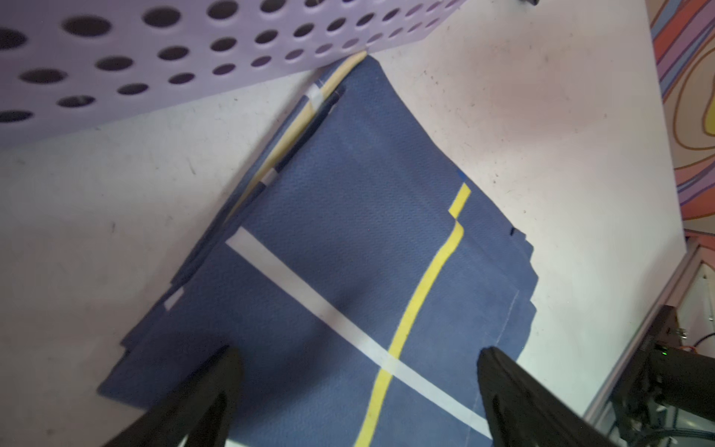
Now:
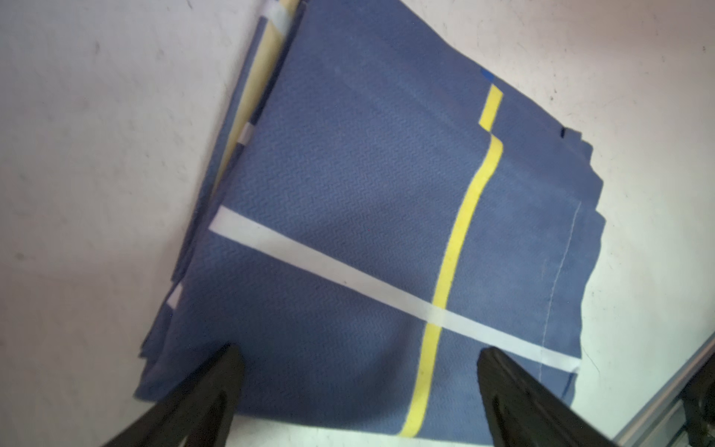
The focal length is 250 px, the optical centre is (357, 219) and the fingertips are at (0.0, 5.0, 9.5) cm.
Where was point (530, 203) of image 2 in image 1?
[480, 282]
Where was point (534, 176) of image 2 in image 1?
[485, 261]
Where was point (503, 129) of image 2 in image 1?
[467, 218]
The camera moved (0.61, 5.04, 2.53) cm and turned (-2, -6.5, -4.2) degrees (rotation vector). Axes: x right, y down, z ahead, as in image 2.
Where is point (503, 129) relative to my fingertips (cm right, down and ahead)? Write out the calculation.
Same point in image 1: (467, 218)
Lens distortion: small
Without the rotation = (467, 218) rotated by (2, 6.5, 4.2) degrees = (503, 219)
Disparity in y = 219 - 129 = 90 px
Pixels from centre = 219 - 219 = 0 px
Depth = (focal length · move down - pixels from centre · move ahead) / disparity = (250 · 5.04 - 0 · 2.53) / 90 = (1260 - 0) / 90 = 1260 / 90 = 14.0 cm
Right of the camera ≈ 8.2 cm
Down from the camera ≈ -4.8 cm
From the fingertips = (right, down, depth) - fingertips = (8.2, -4.8, 14.0) - (0.0, 5.0, 9.5) = (8.2, -9.8, 4.5) cm
If I closed now, would that point be between the fingertips? no
